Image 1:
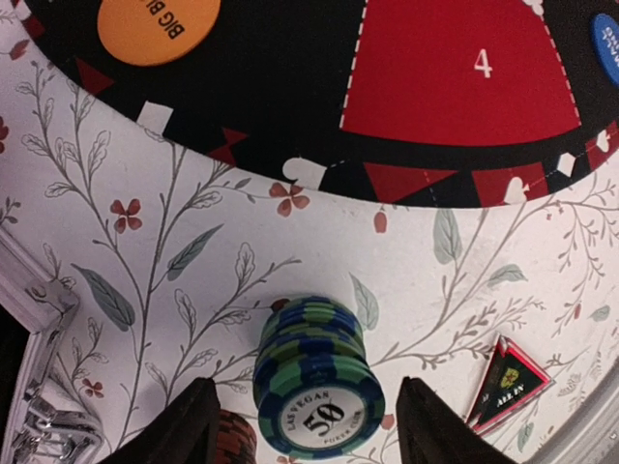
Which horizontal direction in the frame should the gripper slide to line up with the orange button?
Left.

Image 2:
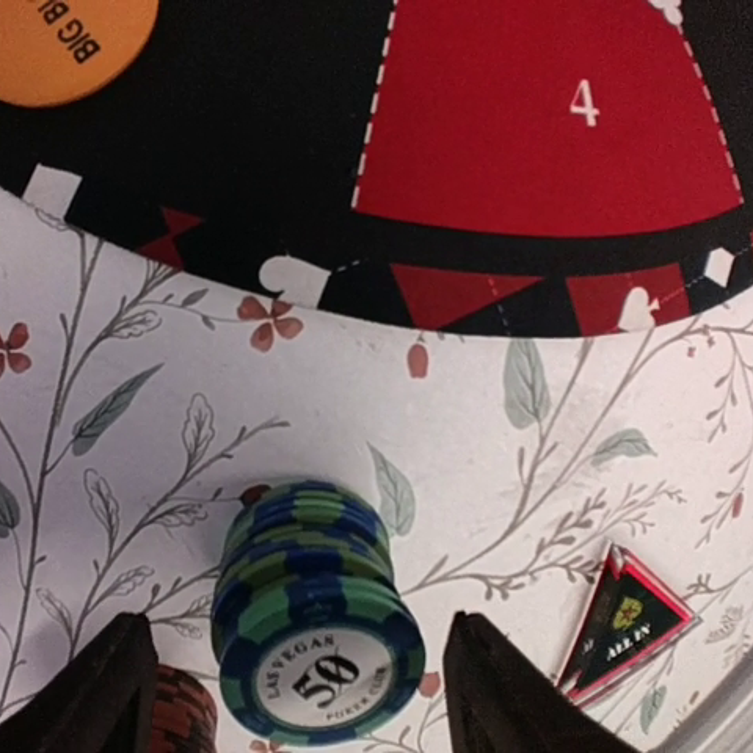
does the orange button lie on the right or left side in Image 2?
Left.

